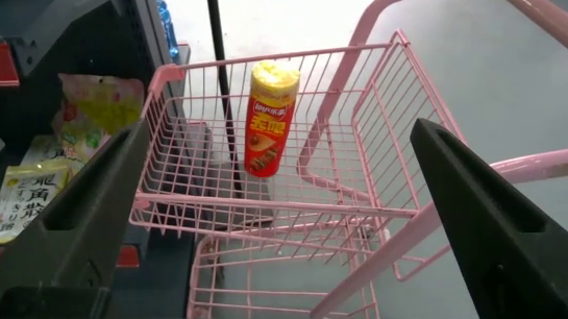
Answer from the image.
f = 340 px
Prompt: width of the yellow lid? Use a full sentence.
Response: Measured across, the yellow lid comes to 6.3 cm.

Prompt: At what distance from the camera does the yellow lid appear? Use a full sentence.
Response: The yellow lid appears at a camera distance of 46.3 cm.

